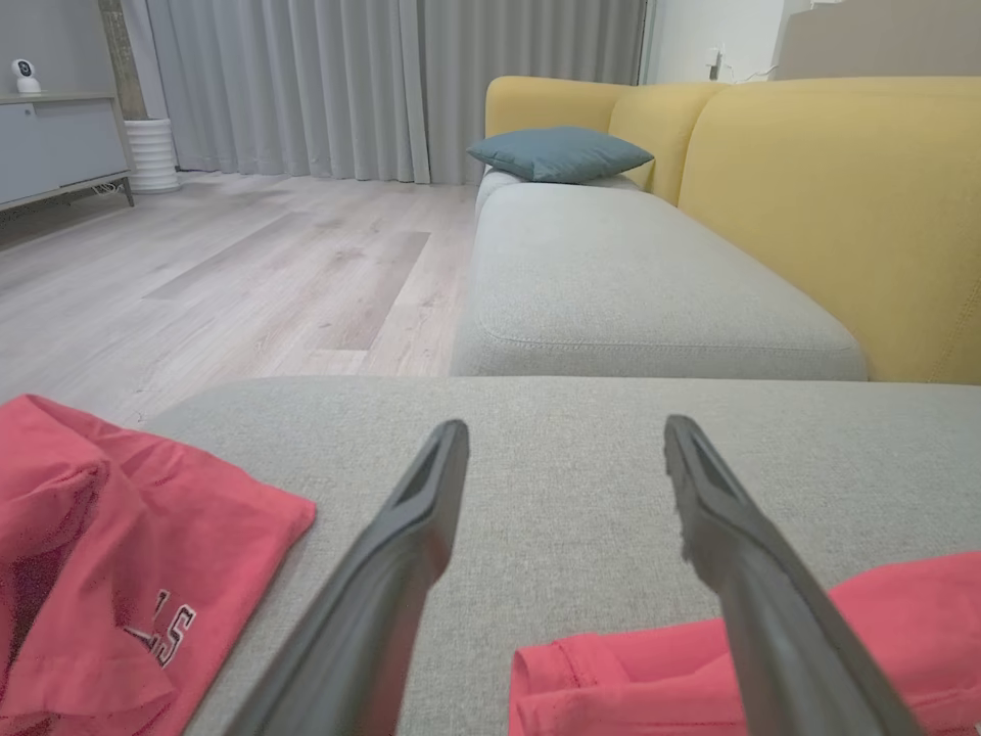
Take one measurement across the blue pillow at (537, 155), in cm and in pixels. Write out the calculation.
Real size: about 64.1 cm
Endpoints: (471, 155), (653, 155)
Apparent size = 653 - 471 = 182 px
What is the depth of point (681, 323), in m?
0.65
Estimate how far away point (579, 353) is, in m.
0.61
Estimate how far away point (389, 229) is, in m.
2.34
